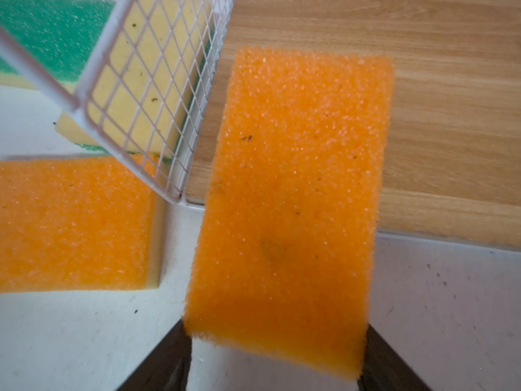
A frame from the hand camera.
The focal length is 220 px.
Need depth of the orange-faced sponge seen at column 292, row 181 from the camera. 90 millimetres.
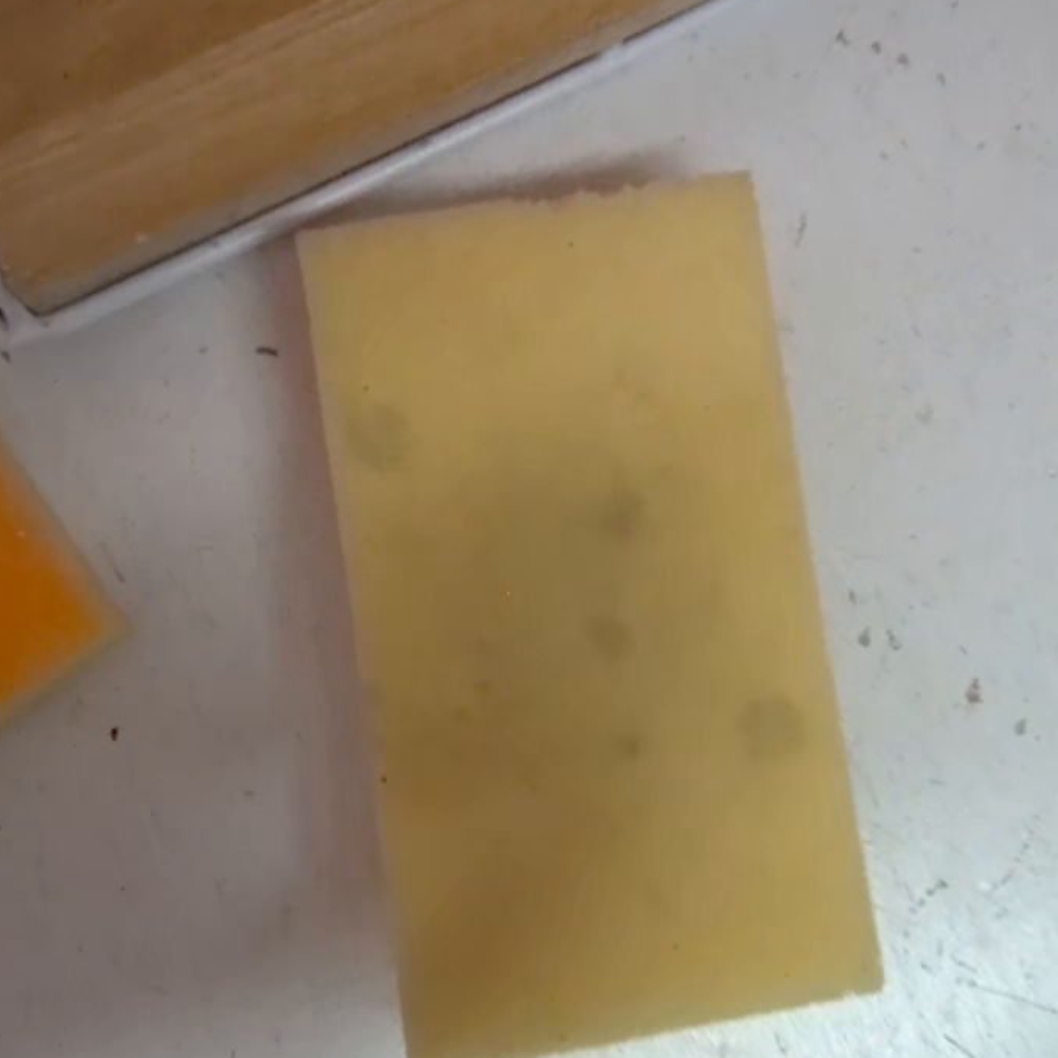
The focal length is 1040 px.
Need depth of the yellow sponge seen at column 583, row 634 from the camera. 155 millimetres.
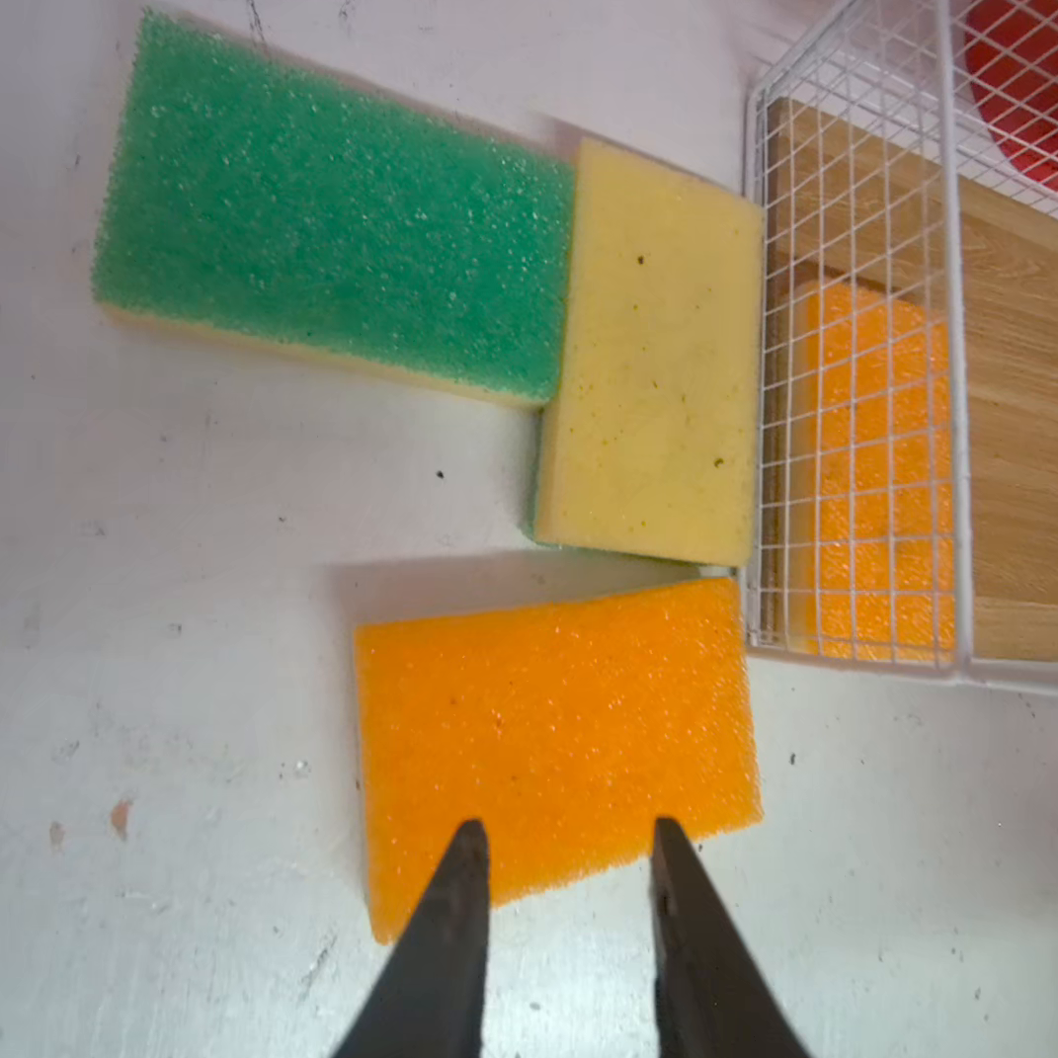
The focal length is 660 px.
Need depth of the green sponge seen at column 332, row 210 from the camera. 171 millimetres.
